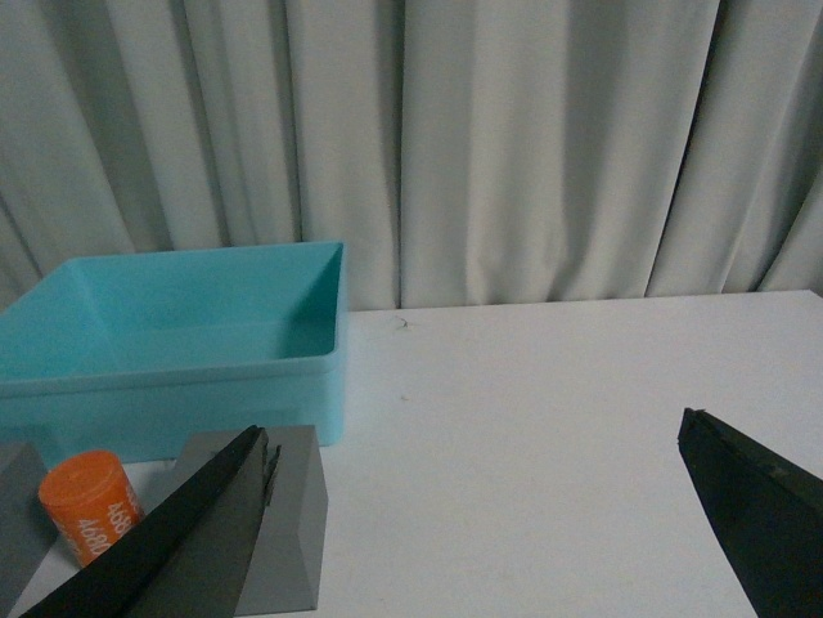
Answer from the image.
1. Along the line the hand is pointing, how far ahead of the fingertips does the square-recess cube at column 289, row 528 lie? Give it in m.
0.113 meters
2. In the wrist cam, what up/down offset separates the end effector's pointing axis from the cylinder at column 90, row 506? Give it in m.
down: 0.189 meters
3. Is the square-recess cube at column 289, row 528 left or right of the gripper, and by how much? Give it in m.
left: 0.078 meters
4. How far do I need to slide sideways to line up with the cylinder at column 90, row 506? Give it in m.
left: 0.207 meters
